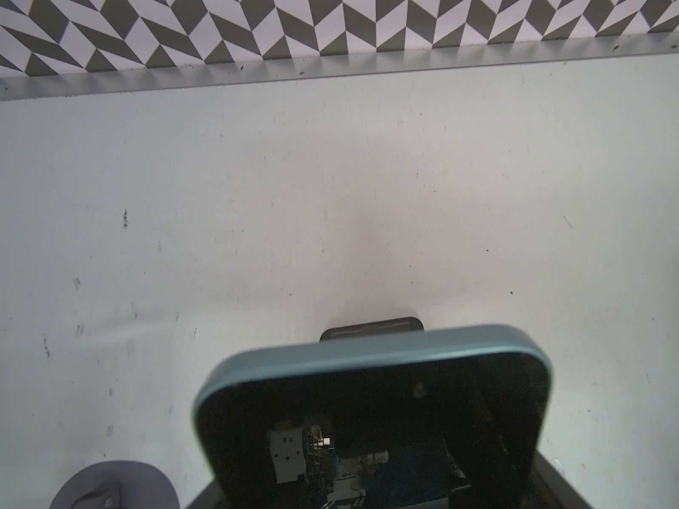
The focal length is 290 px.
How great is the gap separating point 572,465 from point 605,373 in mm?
62

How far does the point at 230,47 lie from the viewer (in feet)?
0.893

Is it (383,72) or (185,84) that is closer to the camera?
(383,72)

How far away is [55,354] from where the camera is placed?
0.223 m

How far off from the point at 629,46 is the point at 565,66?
0.084 m

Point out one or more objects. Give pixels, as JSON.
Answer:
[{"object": "phone stand", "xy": [372, 327]}]

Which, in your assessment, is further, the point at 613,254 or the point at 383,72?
the point at 383,72

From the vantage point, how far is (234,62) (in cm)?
28.3

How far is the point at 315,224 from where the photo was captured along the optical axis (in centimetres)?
22.1

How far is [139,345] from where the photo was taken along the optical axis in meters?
0.216

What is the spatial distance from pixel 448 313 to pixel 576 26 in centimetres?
27.1

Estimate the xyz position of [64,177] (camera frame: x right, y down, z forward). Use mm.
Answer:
(-205, -53, 260)

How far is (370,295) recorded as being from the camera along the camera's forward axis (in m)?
0.202

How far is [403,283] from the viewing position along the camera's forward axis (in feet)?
0.659

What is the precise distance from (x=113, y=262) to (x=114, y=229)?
0.024 m

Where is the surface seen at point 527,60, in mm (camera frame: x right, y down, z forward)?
(171, -164, 249)

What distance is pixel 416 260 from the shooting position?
204 millimetres

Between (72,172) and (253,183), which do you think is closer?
(253,183)
